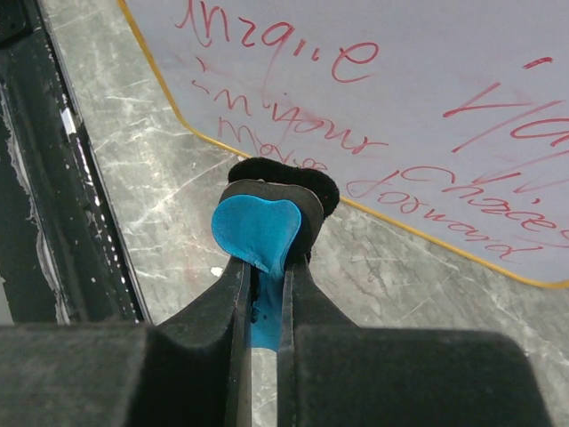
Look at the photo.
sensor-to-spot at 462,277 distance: 321 mm
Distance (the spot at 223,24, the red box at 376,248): Not in this picture
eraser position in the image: 252,227
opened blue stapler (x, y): Not in the image
